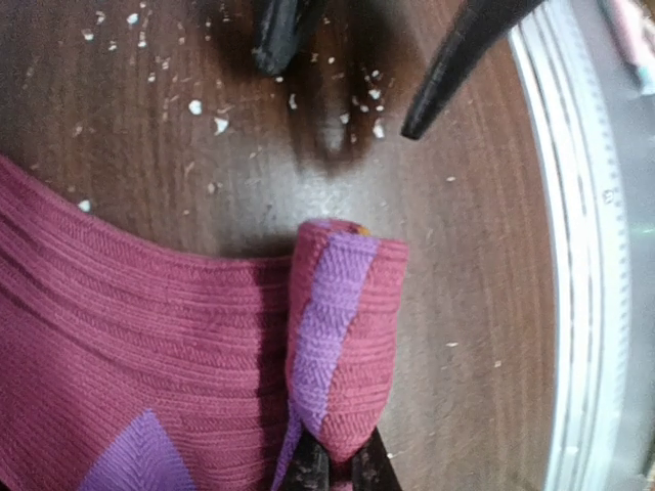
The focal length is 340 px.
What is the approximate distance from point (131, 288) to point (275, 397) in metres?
0.05

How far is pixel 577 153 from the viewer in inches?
7.07

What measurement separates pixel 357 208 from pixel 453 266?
1.83 inches

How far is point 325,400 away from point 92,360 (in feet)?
0.19

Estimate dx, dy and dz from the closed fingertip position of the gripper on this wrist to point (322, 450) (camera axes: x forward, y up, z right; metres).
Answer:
(-0.018, 0.005, -0.004)

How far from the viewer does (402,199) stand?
11.8cm

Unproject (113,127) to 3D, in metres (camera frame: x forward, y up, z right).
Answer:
(0.078, 0.036, -0.062)

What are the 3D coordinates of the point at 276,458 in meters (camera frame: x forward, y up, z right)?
(0.086, -0.058, -0.017)

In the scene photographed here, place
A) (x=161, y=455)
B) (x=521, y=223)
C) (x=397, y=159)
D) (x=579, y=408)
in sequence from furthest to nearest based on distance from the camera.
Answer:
(x=579, y=408) > (x=521, y=223) > (x=397, y=159) > (x=161, y=455)

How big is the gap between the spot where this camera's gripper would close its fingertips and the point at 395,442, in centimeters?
3.5

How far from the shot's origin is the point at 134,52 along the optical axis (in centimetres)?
7.9

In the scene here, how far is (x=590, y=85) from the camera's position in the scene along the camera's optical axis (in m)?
0.20

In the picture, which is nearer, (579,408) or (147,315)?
(147,315)

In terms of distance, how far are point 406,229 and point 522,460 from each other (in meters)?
0.16

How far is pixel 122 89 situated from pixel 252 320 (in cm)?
7.6

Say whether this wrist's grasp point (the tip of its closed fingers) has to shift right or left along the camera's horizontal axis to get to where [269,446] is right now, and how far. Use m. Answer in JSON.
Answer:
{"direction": "left", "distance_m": 0.020}

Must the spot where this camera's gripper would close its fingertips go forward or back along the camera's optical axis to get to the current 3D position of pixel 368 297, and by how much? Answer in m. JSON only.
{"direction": "back", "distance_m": 0.022}

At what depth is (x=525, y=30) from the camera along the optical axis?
165mm

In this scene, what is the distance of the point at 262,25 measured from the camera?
0.08 m

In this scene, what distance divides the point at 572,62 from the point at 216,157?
25.6cm

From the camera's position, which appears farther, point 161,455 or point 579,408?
point 579,408

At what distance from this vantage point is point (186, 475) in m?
0.08

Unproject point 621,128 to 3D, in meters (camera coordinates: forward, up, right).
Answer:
(0.226, 0.116, 0.261)

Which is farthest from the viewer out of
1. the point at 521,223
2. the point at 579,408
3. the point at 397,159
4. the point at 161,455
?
the point at 579,408

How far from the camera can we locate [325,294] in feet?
0.23

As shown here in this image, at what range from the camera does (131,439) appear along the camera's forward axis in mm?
71

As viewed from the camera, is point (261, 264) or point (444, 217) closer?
point (261, 264)
